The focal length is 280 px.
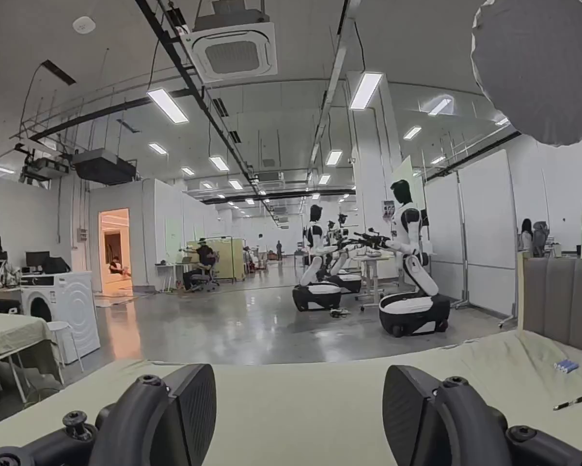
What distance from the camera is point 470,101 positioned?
21.632ft

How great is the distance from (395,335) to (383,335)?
0.525ft

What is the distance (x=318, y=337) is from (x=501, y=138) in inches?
341.24

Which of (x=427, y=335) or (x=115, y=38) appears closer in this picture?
(x=427, y=335)

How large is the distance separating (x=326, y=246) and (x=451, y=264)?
185.1 centimetres

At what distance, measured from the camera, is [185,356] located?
2355 millimetres

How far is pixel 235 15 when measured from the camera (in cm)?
238.3

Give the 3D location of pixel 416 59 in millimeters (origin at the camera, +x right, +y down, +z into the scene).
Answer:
(2907, -4121, 5256)

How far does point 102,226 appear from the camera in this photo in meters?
6.867

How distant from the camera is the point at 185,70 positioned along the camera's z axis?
11.171 feet

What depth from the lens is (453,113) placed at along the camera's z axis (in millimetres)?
6890

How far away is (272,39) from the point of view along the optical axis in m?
2.608

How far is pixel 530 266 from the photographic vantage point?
3.078 ft

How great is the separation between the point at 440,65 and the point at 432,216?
14.296 feet

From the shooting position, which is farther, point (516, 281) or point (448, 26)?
point (448, 26)

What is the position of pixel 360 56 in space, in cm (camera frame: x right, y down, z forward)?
(153.6, -402.5, 533.5)

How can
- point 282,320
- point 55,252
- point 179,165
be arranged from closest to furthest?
point 282,320, point 55,252, point 179,165

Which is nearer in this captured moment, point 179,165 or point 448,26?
point 448,26

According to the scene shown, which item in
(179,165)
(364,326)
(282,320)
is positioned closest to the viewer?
(364,326)

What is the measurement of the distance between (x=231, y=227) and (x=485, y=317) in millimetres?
6853

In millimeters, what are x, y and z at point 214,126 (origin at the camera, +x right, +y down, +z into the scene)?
(-1640, -2303, 5543)

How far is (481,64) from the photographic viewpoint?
41.20 inches

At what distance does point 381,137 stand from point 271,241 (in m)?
4.108
